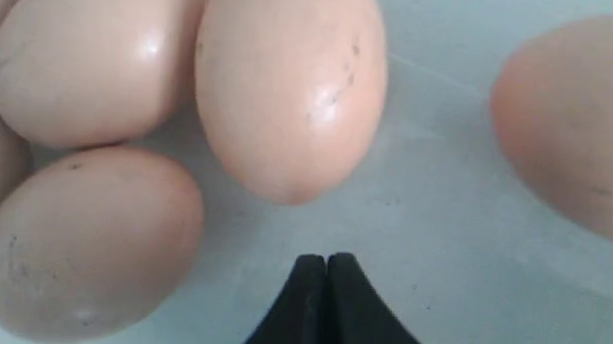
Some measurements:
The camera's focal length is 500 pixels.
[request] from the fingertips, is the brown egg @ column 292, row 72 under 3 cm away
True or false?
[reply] False.
